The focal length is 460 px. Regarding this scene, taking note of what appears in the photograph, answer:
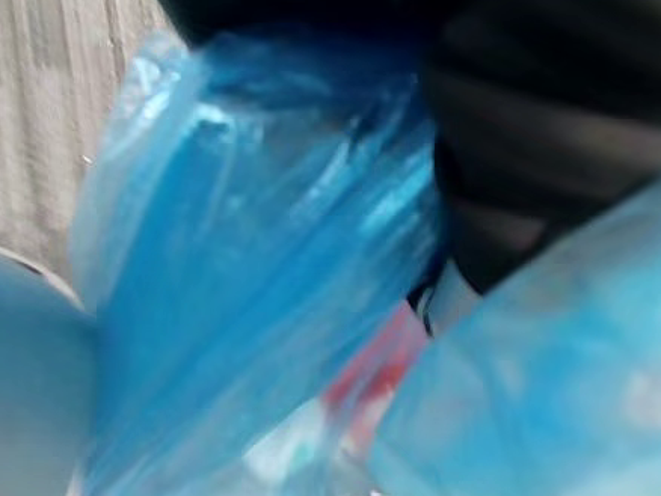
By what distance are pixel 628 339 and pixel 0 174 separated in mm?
658

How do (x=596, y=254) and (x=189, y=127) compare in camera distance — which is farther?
(x=189, y=127)

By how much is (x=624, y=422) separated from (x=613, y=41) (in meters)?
0.050

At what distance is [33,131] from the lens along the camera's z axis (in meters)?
0.591

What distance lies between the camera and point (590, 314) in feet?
0.187

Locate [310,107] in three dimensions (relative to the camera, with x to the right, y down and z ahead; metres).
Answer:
(-0.003, -0.021, 0.072)

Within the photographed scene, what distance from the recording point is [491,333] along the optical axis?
65 millimetres

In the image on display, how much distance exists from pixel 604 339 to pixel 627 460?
2.1cm

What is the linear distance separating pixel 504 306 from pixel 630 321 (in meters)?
0.017

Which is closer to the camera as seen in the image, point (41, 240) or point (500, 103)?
point (500, 103)

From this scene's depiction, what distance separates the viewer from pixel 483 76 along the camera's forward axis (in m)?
0.053

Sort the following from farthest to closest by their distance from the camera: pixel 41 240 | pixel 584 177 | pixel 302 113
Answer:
pixel 41 240
pixel 302 113
pixel 584 177

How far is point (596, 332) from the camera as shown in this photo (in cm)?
5.7

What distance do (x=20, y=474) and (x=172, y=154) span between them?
80 mm

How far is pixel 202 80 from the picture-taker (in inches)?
3.07

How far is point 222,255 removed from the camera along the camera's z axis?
0.277ft

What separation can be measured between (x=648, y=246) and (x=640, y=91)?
19 mm

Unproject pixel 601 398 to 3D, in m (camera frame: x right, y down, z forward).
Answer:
(0.039, 0.021, 0.059)

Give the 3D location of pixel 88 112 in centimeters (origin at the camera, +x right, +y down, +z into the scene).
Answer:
(-27.8, -15.5, 61.1)

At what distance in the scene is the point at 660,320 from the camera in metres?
0.054

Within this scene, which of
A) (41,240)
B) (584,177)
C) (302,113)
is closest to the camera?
(584,177)

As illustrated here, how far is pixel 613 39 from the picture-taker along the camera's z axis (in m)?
0.043
